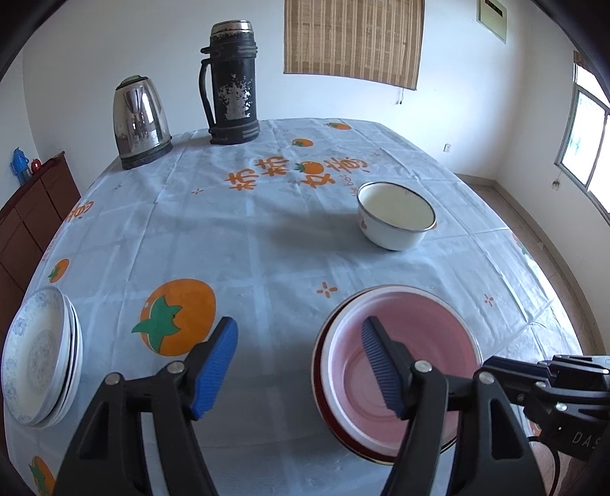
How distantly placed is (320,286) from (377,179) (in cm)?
27.9

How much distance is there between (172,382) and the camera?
0.062 m

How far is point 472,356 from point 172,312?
26.9 centimetres

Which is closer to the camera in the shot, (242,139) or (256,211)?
(256,211)

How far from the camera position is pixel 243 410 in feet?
0.508

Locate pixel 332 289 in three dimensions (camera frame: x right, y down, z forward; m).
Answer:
(0.036, 0.029, 0.238)

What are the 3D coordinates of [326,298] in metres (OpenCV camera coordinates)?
(0.028, 0.037, 0.231)

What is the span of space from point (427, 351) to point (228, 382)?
16.3cm

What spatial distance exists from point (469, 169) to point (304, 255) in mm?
3069

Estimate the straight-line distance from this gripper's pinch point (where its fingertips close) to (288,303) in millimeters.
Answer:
96

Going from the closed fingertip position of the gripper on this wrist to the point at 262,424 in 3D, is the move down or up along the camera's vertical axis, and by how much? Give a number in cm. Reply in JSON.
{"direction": "down", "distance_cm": 9.3}

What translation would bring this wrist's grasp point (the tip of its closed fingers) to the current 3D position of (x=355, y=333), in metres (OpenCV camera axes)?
(0.040, 0.016, 0.023)

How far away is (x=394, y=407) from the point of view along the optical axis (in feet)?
0.219

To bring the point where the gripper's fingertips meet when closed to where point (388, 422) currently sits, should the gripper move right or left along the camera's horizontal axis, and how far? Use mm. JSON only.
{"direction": "right", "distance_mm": 62}

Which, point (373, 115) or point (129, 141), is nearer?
point (129, 141)

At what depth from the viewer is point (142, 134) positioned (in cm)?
43.2

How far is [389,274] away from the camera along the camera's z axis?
0.833 ft

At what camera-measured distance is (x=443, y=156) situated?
2023 mm

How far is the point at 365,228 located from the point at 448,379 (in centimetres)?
22.4

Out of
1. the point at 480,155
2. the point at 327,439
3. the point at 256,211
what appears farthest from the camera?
the point at 480,155

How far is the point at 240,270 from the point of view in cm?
25.1

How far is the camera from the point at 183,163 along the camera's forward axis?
0.448 metres

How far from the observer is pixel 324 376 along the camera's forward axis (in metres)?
0.119

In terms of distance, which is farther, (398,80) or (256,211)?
(398,80)

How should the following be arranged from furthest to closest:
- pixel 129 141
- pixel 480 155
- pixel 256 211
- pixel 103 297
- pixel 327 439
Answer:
1. pixel 480 155
2. pixel 129 141
3. pixel 256 211
4. pixel 103 297
5. pixel 327 439

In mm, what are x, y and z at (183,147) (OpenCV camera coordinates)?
(-314, -310, 526)

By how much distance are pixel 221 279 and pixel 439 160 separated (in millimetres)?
2696
